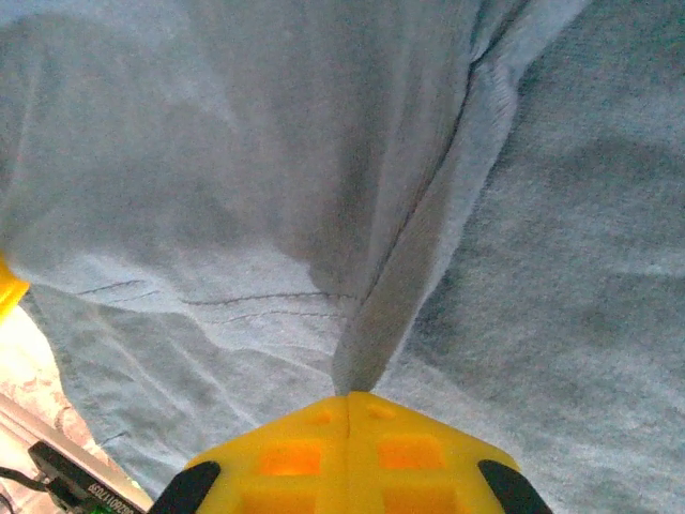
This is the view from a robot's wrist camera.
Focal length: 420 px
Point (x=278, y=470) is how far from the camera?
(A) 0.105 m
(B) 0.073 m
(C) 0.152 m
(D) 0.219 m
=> (B) 0.073 m
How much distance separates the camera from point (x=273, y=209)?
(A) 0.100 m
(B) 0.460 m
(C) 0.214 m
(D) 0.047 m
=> (A) 0.100 m
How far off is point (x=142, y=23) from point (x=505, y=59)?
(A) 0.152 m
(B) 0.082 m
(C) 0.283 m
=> (B) 0.082 m
